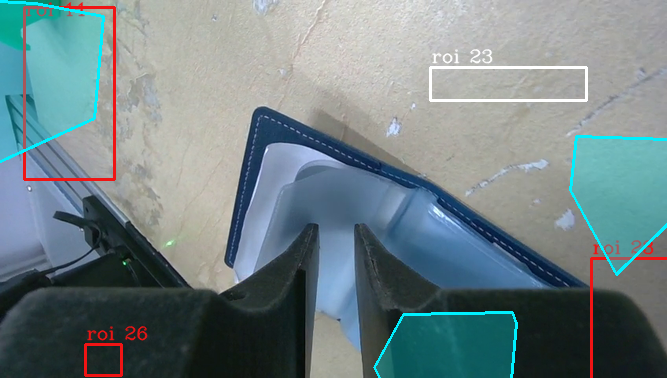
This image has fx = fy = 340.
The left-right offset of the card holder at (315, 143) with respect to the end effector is 0.9 cm to the left.
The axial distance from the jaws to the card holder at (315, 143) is 2.5 cm.
